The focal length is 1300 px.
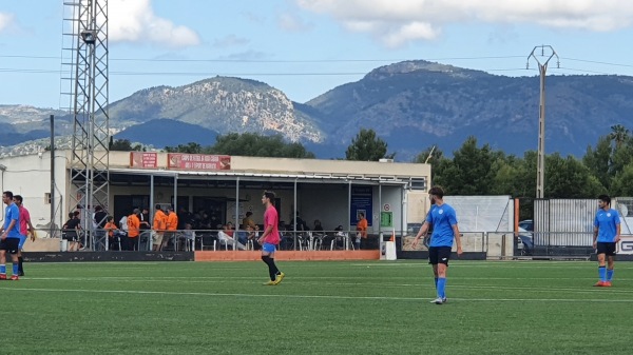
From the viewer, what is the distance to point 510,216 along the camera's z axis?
5762cm

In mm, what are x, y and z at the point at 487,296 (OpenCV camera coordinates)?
(2861, 1989, 21688)

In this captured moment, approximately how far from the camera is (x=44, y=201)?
191 feet

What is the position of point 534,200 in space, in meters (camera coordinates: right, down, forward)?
(9.53, 1.02, 56.84)

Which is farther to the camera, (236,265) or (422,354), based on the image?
(236,265)

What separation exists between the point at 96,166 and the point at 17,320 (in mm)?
42918

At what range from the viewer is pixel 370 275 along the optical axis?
3139cm

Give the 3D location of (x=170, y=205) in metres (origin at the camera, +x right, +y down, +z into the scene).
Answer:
(-6.25, 1.22, 55.62)

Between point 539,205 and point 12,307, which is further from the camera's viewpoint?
point 539,205

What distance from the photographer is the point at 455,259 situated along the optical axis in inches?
1933

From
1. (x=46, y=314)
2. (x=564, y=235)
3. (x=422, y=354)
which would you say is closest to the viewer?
(x=422, y=354)

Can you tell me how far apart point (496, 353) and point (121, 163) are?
5081 cm

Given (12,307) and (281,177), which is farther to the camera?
(281,177)

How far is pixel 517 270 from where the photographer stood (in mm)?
36844

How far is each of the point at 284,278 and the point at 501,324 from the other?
534 inches

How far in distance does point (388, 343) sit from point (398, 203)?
49.8 meters

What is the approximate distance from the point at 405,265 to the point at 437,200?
2058 cm

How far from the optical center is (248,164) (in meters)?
69.8

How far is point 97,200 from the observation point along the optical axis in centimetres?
5559

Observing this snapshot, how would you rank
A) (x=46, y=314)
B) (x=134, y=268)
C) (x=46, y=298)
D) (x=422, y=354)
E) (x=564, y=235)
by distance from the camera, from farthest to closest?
(x=564, y=235), (x=134, y=268), (x=46, y=298), (x=46, y=314), (x=422, y=354)

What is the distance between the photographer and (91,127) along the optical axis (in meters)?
53.9

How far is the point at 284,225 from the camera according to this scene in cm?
5806

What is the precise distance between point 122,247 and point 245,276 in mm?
17499
